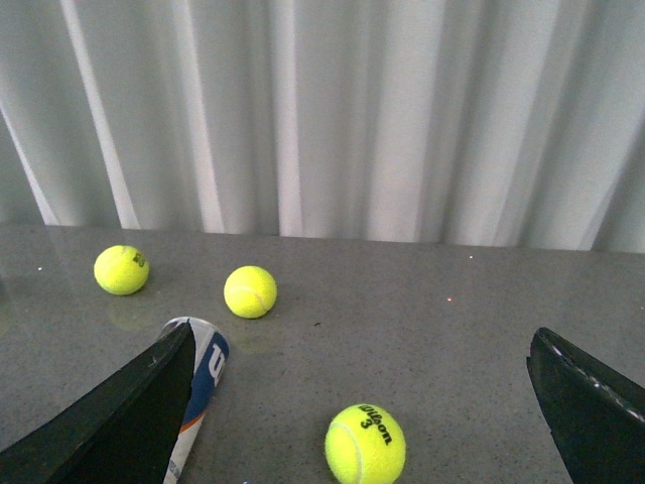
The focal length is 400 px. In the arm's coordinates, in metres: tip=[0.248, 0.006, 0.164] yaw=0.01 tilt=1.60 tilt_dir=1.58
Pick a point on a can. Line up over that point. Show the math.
Can: pixel (201, 382)
Going straight down, the gripper lands: below the image
Offset right in the image ≈ -0.129 m
Offset up in the image ≈ 0.197 m
Image right, in the arm's axes = (cos(yaw), sin(yaw)) = (cos(0.01), sin(0.01)) = (1.000, 0.010)
Image up, in the arm's axes = (-sin(yaw), cos(yaw)) = (-0.010, 1.000)
Move = offset right × image right + offset up × image up = -0.129 × (1.000, 0.010) + 0.197 × (-0.010, 1.000) = (-0.131, 0.196) m
Target = tip + move = (0.248, 0.006) + (-0.131, 0.196) = (0.117, 0.202) m
Length of the move = √((-0.131)² + 0.196²) = 0.236 m
Lined up to begin with (within 0.02 m)? 0.236 ≥ 0.02, so no
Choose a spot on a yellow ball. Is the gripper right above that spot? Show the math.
Yellow ball: pixel (366, 443)
Going straight down, the gripper lands: below the image
Offset right in the image ≈ 0.023 m
Offset up in the image ≈ 0.129 m
Image right, in the arm's axes = (cos(yaw), sin(yaw)) = (cos(0.01), sin(0.01)) = (1.000, 0.010)
Image up, in the arm's axes = (-sin(yaw), cos(yaw)) = (-0.010, 1.000)
Move = offset right × image right + offset up × image up = 0.023 × (1.000, 0.010) + 0.129 × (-0.010, 1.000) = (0.022, 0.129) m
Target = tip + move = (0.248, 0.006) + (0.022, 0.129) = (0.270, 0.135) m
Length of the move = √(0.022² + 0.129²) = 0.131 m
Lined up (within 0.02 m)? 0.131 ≥ 0.02, so no
